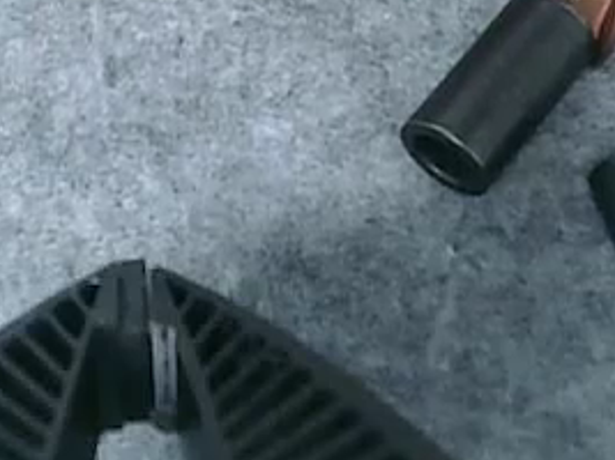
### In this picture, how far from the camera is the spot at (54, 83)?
The depth is 7.7 inches.

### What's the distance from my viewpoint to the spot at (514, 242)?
Roughly 7.3 inches from the viewpoint.

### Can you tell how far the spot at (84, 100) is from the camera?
Somewhere near 7.6 inches.

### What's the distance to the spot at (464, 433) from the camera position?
About 6.9 inches from the camera.

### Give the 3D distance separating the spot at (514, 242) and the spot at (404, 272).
~0.8 inches

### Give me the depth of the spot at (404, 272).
Close to 7.2 inches.

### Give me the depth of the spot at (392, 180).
It's about 7.4 inches away.

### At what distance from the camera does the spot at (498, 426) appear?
About 6.9 inches.

